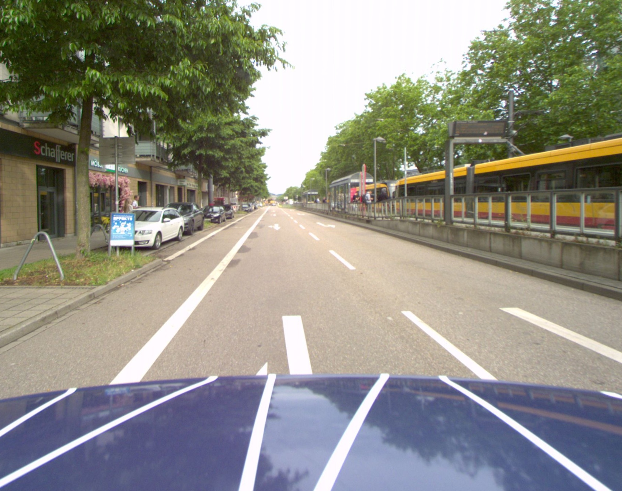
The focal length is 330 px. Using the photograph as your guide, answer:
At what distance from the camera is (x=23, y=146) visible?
33.6 feet

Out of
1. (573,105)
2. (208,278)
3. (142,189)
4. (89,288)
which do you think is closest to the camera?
(89,288)

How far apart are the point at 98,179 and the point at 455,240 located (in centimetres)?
1594

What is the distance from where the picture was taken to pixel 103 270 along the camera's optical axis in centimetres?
735

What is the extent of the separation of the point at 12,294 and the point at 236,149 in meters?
17.1

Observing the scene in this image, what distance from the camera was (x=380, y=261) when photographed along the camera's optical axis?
369 inches

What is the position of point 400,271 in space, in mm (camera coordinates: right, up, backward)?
(1985, -554, -8103)

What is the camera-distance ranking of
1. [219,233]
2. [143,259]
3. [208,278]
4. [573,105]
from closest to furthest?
[208,278] → [143,259] → [219,233] → [573,105]

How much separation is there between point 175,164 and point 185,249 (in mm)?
14126

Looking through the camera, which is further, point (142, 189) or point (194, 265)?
point (142, 189)

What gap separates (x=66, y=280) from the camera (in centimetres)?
651

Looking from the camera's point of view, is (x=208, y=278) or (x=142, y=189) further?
(x=142, y=189)

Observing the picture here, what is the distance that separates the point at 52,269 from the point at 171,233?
563 centimetres

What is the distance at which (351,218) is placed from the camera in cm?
2325

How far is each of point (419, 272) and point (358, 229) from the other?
1055 centimetres

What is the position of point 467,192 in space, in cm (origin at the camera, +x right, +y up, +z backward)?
(883, 316, -2023)

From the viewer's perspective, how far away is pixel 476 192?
19.3 metres

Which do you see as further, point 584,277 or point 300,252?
point 300,252

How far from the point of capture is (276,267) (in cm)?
882

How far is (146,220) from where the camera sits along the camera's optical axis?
42.2 feet

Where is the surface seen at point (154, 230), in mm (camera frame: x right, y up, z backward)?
(-5528, 524, -11108)

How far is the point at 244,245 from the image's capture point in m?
13.0

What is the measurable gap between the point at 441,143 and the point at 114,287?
3335 centimetres
